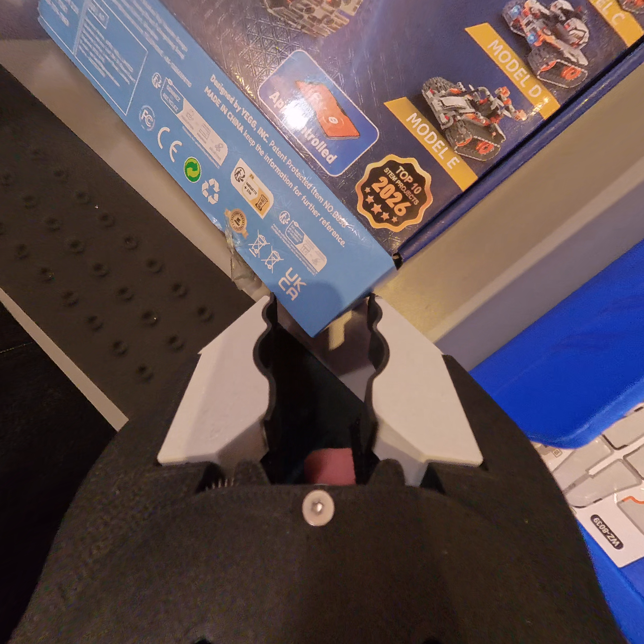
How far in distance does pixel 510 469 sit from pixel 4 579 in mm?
259

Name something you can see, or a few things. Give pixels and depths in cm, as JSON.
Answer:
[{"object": "blue bin", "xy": [557, 348], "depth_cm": 11.1}, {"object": "grey printed sheet", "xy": [592, 470], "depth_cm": 15.2}]

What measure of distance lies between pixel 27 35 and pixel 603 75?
0.353 meters

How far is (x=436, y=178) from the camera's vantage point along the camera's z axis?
0.108 m

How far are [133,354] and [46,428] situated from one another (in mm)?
90

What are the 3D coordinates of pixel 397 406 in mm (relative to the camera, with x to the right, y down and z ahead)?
(21, 23, 74)

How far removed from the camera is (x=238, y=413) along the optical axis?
0.233 feet

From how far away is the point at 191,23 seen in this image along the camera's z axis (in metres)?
0.120

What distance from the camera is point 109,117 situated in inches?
7.44

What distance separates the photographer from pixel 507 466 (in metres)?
0.060

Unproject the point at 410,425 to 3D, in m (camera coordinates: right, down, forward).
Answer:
(0.023, 0.026, 0.069)

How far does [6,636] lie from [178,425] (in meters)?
0.216

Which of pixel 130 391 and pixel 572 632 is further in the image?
pixel 130 391

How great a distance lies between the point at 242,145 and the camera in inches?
4.81

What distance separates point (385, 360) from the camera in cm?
9.1

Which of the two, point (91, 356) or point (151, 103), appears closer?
point (151, 103)

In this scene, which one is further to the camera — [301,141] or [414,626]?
[301,141]

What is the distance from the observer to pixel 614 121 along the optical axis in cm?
16.1
